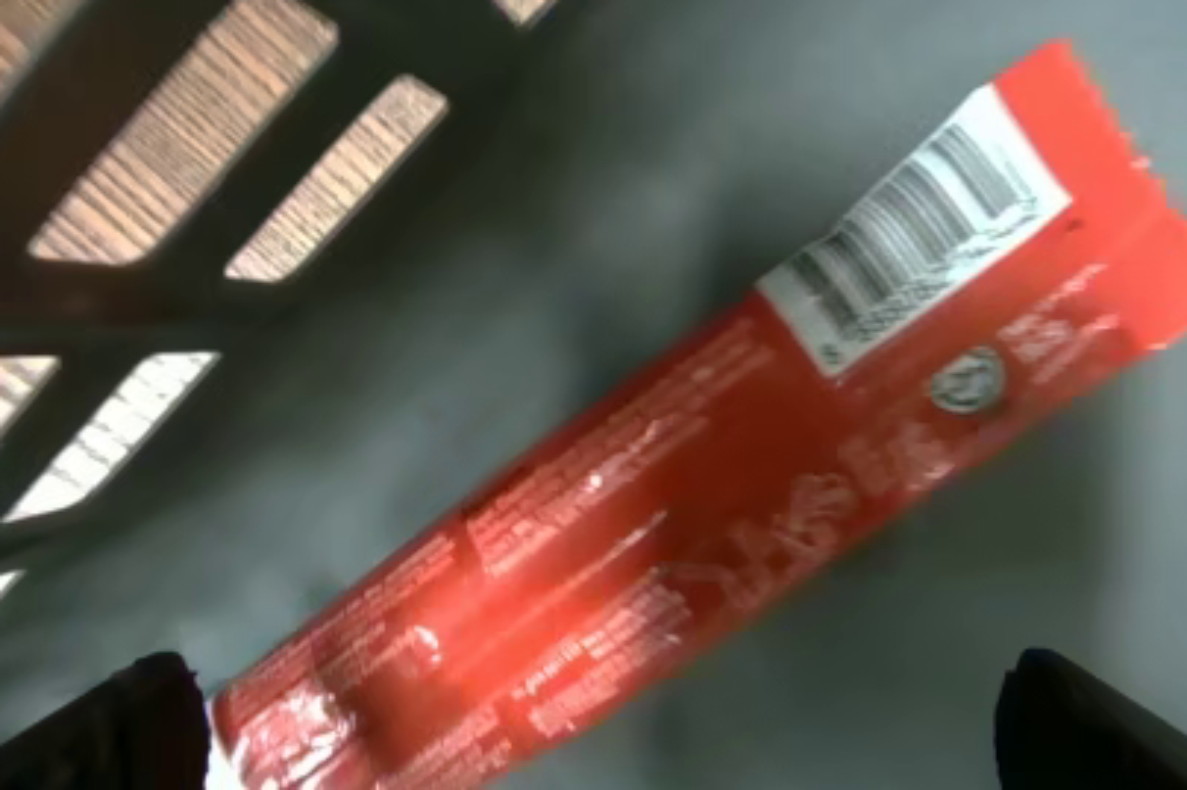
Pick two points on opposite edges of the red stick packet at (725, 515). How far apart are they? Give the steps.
Physical size ≈ 3.0 cm
Edges: (631, 380), (781, 594)
Size in pixels = √((781 − 631)² + (594 − 380)²) = 261 px
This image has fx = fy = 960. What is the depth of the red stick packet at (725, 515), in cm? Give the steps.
Distance from the camera = focal length × physical size / size in pixels = 960 × 3.0 / 261 = 11.0 cm
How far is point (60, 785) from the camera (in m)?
0.071
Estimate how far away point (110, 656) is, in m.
0.126
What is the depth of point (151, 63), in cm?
6.5
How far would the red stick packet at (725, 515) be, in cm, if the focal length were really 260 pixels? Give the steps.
Distance from the camera = focal length × physical size / size in pixels = 260 × 3.0 / 261 = 3.0 cm
